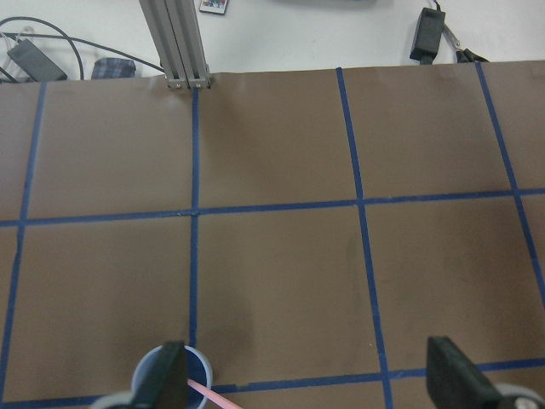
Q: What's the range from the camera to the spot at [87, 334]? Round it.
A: 20 in.
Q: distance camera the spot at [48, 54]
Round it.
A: 29 in.
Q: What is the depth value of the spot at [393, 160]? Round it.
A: 24 in.
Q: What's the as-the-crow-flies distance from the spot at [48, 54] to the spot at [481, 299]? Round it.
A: 33 in.
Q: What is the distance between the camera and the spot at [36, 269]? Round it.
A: 21 in.
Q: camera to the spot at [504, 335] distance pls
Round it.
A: 21 in.
